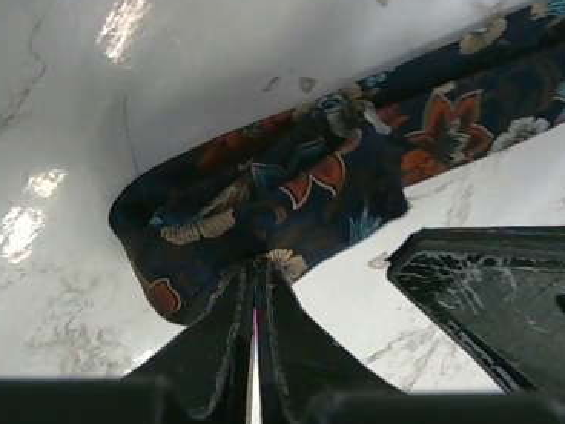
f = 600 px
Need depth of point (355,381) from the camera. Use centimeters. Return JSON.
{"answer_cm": 8.0}
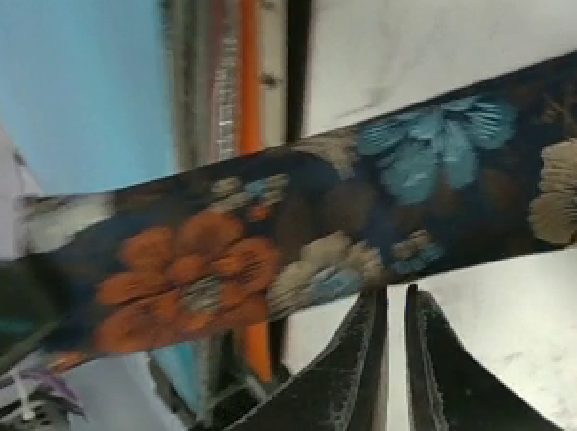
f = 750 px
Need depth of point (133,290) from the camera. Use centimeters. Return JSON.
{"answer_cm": 14.1}
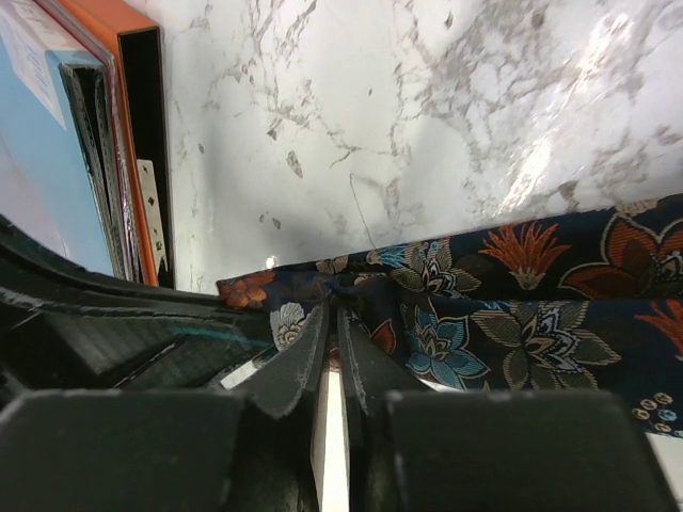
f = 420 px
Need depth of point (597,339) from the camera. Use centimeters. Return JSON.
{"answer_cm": 9.1}
